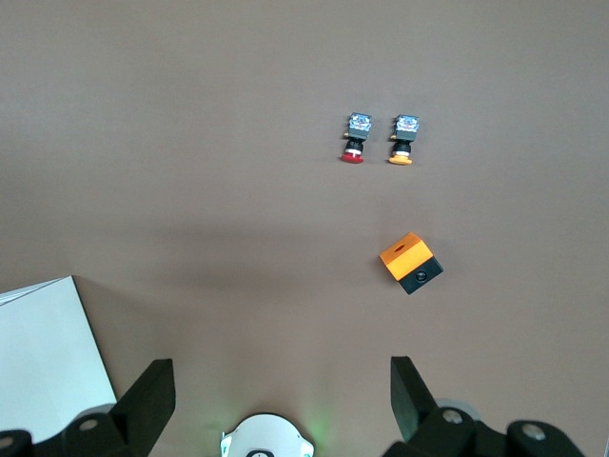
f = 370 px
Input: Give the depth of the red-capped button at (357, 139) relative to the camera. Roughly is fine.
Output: The red-capped button at (357, 139) sits 24 inches from the camera.
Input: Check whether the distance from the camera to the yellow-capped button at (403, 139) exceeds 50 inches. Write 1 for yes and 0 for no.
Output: 0
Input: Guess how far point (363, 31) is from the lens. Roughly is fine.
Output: The z-distance from the camera to point (363, 31) is 24 inches.
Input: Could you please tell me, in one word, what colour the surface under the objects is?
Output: Grey
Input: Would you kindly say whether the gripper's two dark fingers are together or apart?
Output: The two dark fingers are apart, with a wide gap between them.
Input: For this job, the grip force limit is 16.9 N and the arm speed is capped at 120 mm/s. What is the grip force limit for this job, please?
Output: 16.9 N
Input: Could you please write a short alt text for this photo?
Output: Two small push-button switches and an orange and black block lie on a plain surface in front of a robot gripper.
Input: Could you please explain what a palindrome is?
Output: A palindrome is a word or phrase that reads the same forwards and backwards, such as "level".
